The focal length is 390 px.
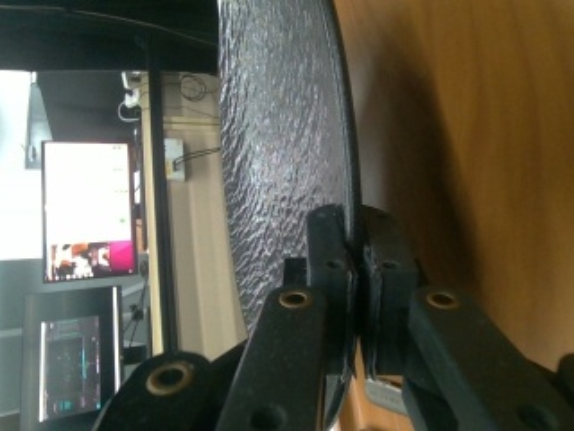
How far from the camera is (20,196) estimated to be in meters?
3.389

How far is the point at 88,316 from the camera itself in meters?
1.666

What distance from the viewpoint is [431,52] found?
0.486ft

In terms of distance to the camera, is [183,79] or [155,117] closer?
[155,117]

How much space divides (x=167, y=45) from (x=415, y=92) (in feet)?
4.659

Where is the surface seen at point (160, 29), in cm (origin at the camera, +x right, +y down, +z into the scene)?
(-42.8, -63.2, 134.0)

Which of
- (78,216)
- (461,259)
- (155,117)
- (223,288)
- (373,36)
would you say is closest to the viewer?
(461,259)

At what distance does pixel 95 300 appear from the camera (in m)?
1.693

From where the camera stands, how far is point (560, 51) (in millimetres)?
100

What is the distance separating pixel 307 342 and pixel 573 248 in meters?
0.083

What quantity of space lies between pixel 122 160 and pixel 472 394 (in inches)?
77.04

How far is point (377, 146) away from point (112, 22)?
1.424 metres

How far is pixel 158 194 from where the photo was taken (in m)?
1.220

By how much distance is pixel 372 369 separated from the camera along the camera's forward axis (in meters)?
0.081

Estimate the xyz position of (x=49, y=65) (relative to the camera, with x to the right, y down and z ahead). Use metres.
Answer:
(-0.758, -0.479, 1.277)

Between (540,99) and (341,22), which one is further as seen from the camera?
(341,22)

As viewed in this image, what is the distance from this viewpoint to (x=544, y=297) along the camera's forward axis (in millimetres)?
108

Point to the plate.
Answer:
(286, 153)
